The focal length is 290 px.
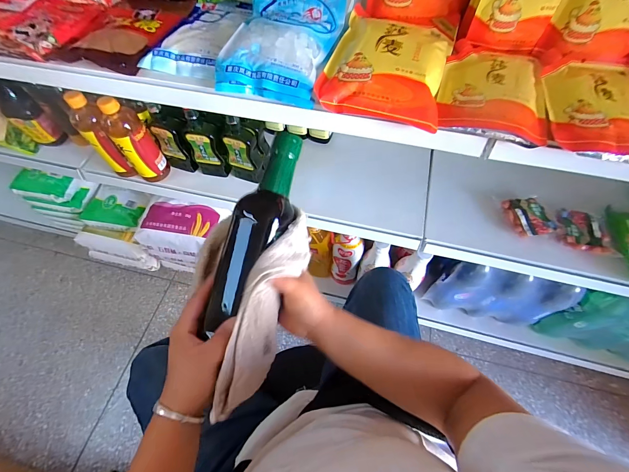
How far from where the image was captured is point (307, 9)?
19.10 inches

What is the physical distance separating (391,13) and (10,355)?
153.7 cm

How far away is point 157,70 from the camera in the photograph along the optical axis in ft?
1.547

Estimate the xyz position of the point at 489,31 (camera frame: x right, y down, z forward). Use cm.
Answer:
(28.4, -33.2, 47.4)

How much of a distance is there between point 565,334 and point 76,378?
160.5 centimetres

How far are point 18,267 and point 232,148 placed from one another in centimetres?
120.9

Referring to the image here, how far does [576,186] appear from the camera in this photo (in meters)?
0.738

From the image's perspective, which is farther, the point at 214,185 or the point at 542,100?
the point at 214,185

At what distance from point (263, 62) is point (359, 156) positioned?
48.8 centimetres

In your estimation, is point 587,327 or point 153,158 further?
point 587,327

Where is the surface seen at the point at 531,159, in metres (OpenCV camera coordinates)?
(0.330, -0.116, 0.445)

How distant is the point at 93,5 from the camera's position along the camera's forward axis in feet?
1.914

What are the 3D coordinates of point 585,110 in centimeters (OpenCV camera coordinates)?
(36.8, -17.0, 39.6)

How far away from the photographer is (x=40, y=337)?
3.437 ft

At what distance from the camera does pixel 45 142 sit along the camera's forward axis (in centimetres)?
82.0

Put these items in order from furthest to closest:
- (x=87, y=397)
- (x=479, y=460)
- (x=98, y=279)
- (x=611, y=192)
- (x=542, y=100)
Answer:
(x=98, y=279), (x=87, y=397), (x=611, y=192), (x=542, y=100), (x=479, y=460)

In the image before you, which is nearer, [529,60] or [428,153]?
[529,60]

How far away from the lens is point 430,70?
1.416 ft

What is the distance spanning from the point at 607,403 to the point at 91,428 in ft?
5.602

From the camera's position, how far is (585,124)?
383 millimetres

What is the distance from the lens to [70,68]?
48.0cm

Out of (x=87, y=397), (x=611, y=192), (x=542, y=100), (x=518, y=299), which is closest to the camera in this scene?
(x=542, y=100)

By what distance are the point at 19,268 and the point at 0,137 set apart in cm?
67.4
